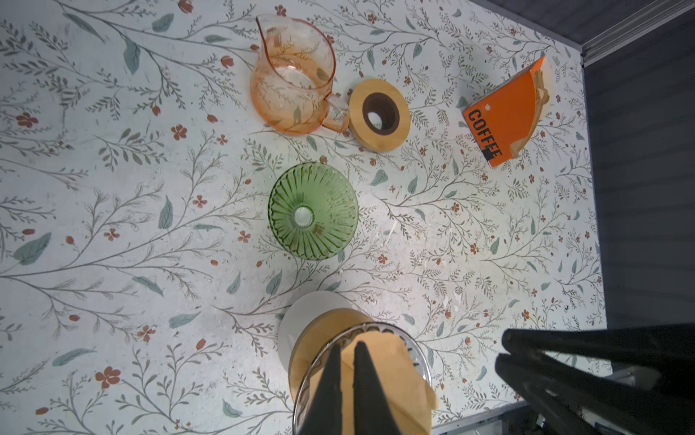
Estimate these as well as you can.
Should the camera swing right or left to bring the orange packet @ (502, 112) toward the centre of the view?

right

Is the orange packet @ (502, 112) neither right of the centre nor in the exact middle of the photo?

no

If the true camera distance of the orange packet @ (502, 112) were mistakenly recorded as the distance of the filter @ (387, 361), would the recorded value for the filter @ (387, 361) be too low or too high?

too high

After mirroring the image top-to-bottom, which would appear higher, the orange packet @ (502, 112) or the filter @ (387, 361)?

the filter

